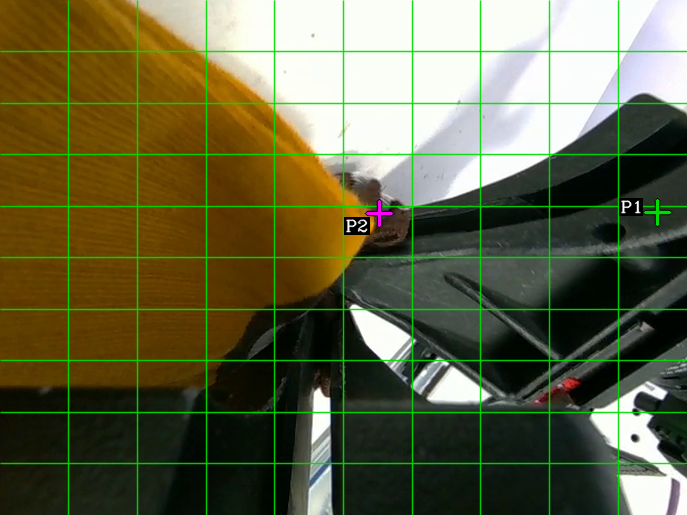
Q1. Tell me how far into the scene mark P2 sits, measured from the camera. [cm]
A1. 13.4

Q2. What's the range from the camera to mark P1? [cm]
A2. 11.4

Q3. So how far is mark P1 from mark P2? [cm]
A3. 7.5

